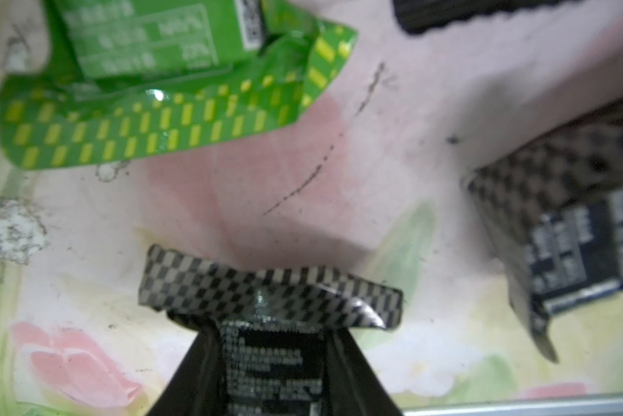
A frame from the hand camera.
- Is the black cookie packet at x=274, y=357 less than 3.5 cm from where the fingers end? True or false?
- True.
